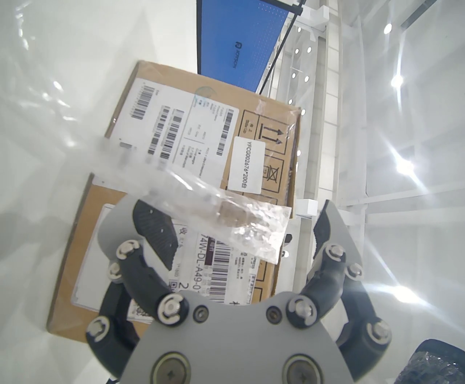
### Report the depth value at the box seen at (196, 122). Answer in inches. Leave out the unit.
6.0

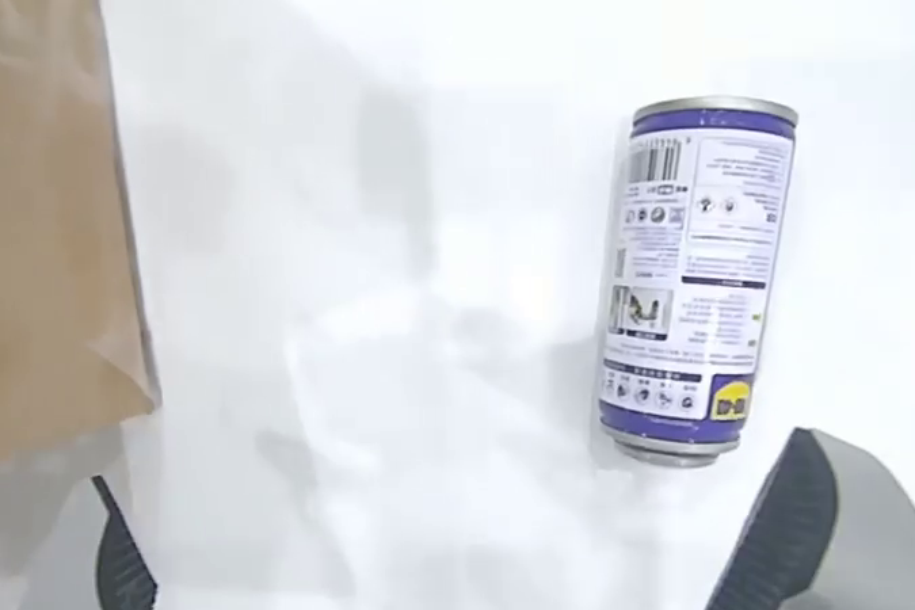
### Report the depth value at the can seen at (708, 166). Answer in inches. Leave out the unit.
6.7

